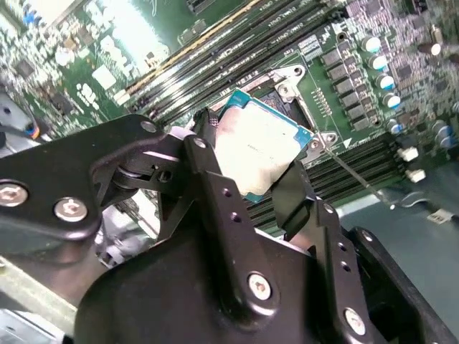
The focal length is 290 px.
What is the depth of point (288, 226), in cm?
13.5
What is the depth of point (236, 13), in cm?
17.2
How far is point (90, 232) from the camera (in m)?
0.062
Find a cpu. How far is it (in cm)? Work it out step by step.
Position in the image: (267, 138)
Opposite edges: (216, 126), (286, 169)
Size in the image = sqrt((286 - 216)^2 + (169 - 126)^2) = 82 px
Physical size ≈ 4.5 cm
Distance = focal length * physical size / size in the image = 290 * 4.5 / 82 = 15.9 cm
